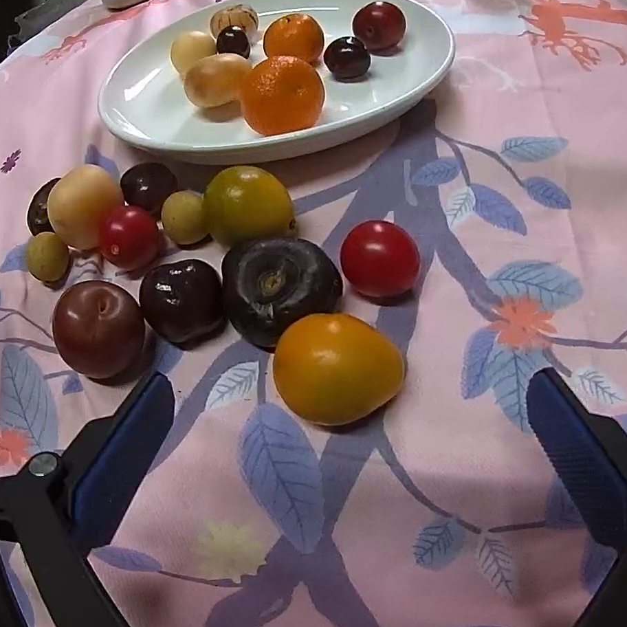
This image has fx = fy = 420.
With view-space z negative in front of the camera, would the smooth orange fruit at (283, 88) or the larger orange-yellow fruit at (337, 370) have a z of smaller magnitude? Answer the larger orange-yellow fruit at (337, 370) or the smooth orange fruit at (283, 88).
The larger orange-yellow fruit.
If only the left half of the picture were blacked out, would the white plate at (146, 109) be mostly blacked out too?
Yes.
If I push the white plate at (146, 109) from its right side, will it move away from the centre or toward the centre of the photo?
Away from the centre.
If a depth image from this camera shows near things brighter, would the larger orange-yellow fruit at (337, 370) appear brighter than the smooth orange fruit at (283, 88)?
Yes.
